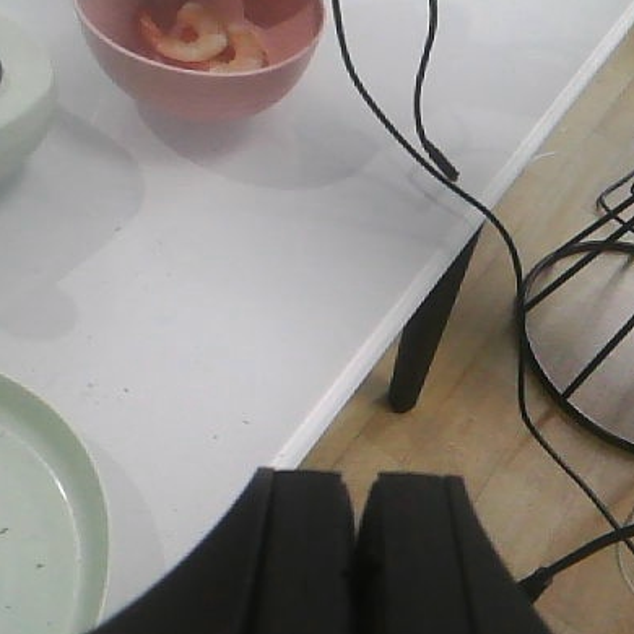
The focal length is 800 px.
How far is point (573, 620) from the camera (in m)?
1.154
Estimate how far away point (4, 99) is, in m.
0.359
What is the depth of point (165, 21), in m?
0.475
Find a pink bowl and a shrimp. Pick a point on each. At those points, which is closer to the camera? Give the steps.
Pink bowl: pixel (181, 93), depth ≈ 40.8 cm
Shrimp: pixel (208, 39), depth ≈ 47.0 cm
Depths: 40.8 < 47.0
Answer: pink bowl
